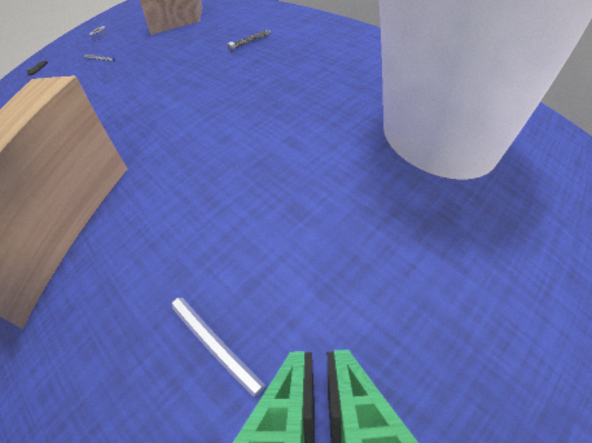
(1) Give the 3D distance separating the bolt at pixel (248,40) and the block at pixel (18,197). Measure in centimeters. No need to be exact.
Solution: About 19 centimeters apart.
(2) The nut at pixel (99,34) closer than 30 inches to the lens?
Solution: yes
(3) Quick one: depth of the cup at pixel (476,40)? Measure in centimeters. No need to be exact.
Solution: Roughly 8 centimeters from the viewpoint.
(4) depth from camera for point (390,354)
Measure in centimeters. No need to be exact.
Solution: Looks like 10 centimeters.
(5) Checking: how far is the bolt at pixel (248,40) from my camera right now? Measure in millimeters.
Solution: Roughly 224 millimeters.
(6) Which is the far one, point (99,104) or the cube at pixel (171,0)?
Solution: The cube at pixel (171,0), it's more distant.
